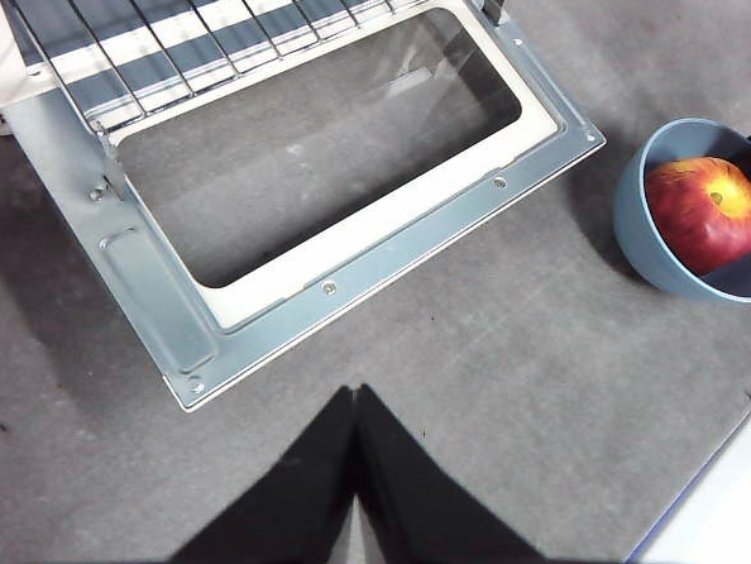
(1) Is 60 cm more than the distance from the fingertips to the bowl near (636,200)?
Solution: yep
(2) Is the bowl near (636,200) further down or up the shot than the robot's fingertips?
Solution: up
